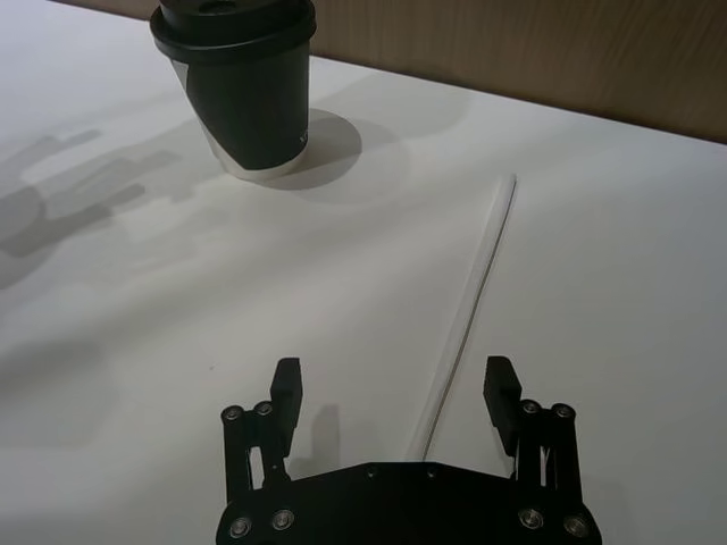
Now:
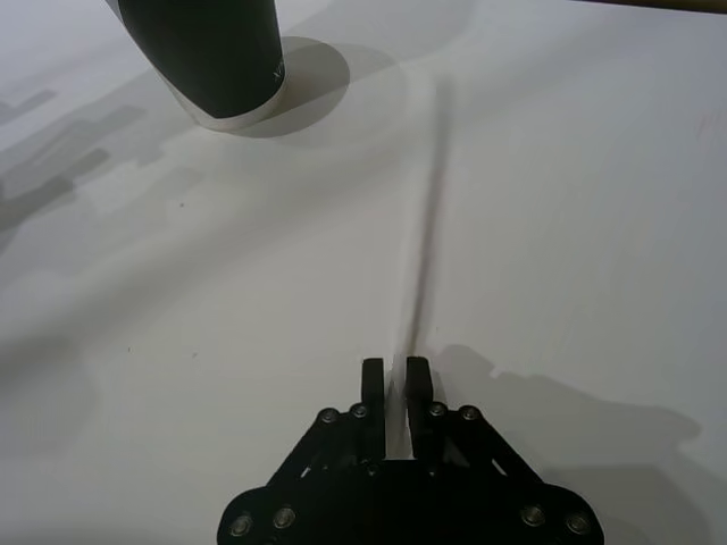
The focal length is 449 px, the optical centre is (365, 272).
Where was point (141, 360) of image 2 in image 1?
[162, 369]
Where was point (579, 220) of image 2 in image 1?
[547, 283]
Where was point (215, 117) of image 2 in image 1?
[244, 168]
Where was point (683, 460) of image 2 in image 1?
[624, 486]
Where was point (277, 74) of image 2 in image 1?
[302, 138]
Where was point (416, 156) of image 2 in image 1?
[414, 218]
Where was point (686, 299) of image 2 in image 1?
[631, 354]
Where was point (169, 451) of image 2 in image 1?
[183, 450]
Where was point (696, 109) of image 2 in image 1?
[644, 203]
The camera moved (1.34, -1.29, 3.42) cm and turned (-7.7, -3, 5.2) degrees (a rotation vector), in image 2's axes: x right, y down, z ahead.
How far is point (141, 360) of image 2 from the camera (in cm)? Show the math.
In image 1: (162, 369)
Lens distortion: small
Corrected for the turn = (162, 369) rotated by (7.7, 3, -5.2) degrees = (200, 322)
Parallax in x = 200 - 141 = 59 px
Pixels from centre = 200 - 365 = -165 px
Depth = (focal length * move right - pixels from centre * move ahead) / parallax = (449 * 1.34 - (-165) * 3.42) / 59 = (601.66 - (-564.3)) / 59 = 1165.96 / 59 = 19.8 cm
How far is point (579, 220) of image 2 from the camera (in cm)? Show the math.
In image 1: (547, 283)
Lens distortion: small
Corrected for the turn = (547, 283) rotated by (7.7, 3, -5.2) degrees = (574, 204)
Parallax in y = 204 - 220 = -16 px
Pixels from centre = 204 - 272 = -68 px
Depth = (focal length * move down - pixels from centre * move ahead) / parallax = (449 * (-1.29) - (-68) * 3.42) / (-16) = (-579.21 - (-232.56)) / (-16) = -346.65 / (-16) = 21.7 cm
